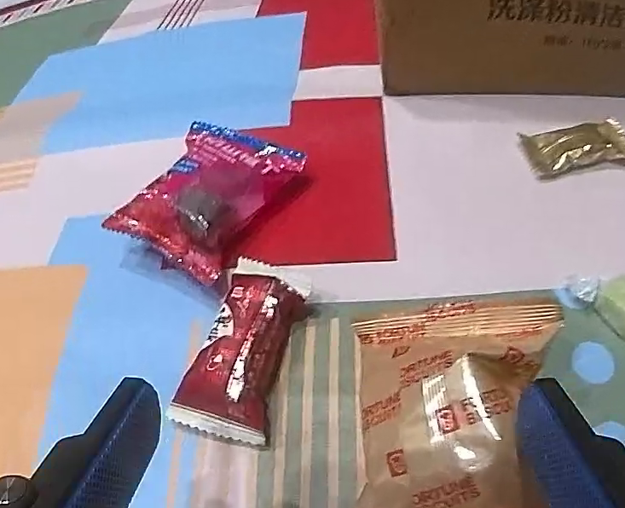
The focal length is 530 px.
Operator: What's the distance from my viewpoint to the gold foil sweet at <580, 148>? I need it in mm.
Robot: 222 millimetres.
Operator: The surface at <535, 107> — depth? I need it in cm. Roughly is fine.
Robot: 25 centimetres.
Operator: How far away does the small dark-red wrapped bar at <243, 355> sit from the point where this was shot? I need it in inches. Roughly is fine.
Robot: 7 inches.
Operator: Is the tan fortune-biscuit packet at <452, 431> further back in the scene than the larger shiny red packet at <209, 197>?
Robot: No.
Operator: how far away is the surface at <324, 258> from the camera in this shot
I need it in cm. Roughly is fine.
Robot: 21 centimetres.
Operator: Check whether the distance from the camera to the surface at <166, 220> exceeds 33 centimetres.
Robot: No.
